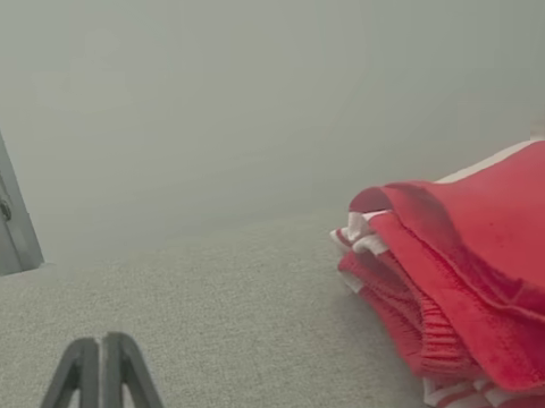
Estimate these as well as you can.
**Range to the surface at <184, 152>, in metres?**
0.732

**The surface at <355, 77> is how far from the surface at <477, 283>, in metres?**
0.515

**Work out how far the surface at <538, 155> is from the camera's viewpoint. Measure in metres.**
0.352

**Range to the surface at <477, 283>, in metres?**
0.253

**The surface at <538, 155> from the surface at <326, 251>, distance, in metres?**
0.125

